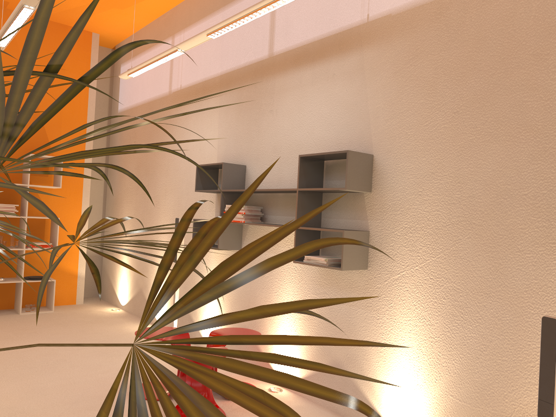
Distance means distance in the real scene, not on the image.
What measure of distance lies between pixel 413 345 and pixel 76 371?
2.78 metres

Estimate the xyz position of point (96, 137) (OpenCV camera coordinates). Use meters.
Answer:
(-0.45, -0.18, 1.21)

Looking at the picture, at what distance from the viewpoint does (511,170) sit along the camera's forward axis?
257 centimetres

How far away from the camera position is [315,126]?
377 cm

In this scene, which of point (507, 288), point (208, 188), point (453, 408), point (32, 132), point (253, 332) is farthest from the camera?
point (208, 188)

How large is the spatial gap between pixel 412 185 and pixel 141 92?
180 inches

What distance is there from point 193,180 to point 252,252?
421cm

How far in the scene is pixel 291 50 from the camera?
4.06 m

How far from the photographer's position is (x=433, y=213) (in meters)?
2.92

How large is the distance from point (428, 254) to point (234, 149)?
2331 millimetres

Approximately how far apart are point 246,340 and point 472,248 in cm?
203

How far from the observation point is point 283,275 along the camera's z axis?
13.1ft

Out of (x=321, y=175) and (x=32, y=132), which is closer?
(x=32, y=132)

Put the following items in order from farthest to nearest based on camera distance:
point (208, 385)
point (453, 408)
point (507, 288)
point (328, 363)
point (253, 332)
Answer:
point (253, 332)
point (328, 363)
point (453, 408)
point (507, 288)
point (208, 385)

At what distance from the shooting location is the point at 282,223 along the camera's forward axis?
13.2ft

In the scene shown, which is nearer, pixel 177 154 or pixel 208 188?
pixel 177 154

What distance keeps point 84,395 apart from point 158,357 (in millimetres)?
3017

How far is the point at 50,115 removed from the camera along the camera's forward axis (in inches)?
42.0

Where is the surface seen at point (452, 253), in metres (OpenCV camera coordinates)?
(1.02, 0.26, 2.81)

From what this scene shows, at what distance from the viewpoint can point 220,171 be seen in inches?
190

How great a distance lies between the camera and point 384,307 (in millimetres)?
3166

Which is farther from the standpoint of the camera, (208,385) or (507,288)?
(507,288)

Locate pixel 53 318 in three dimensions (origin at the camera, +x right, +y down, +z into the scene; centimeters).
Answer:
(-273, 134, 586)
